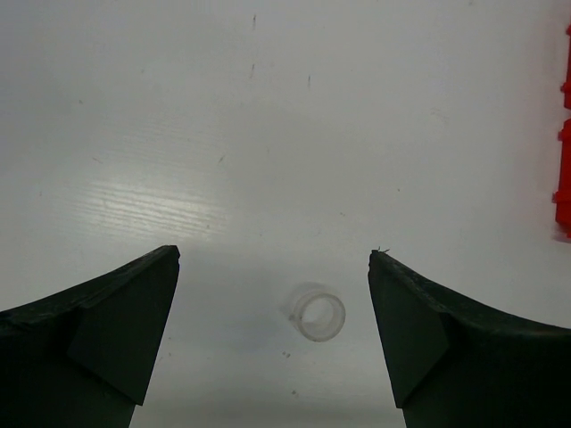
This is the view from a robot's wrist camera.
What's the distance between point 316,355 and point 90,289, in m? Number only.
0.314
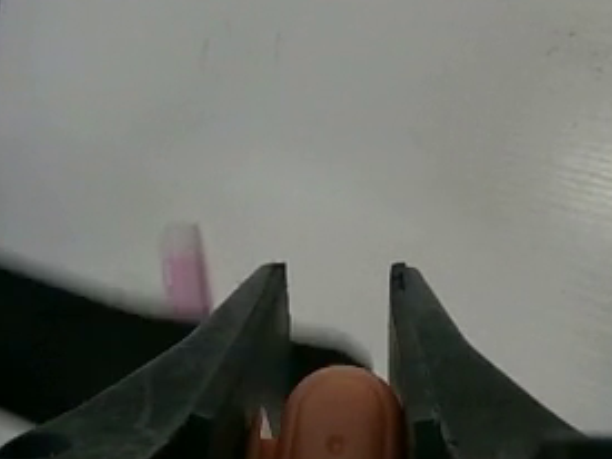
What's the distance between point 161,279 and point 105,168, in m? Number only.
0.098
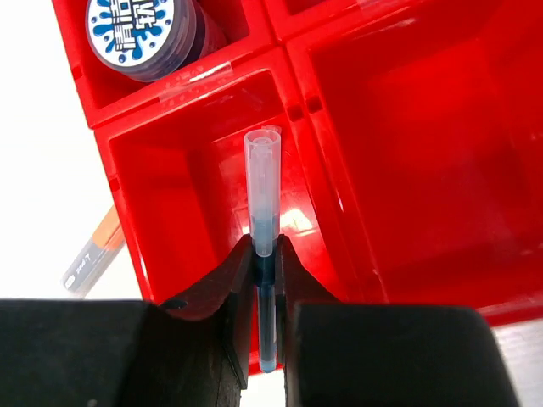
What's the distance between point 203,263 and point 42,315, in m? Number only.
0.203
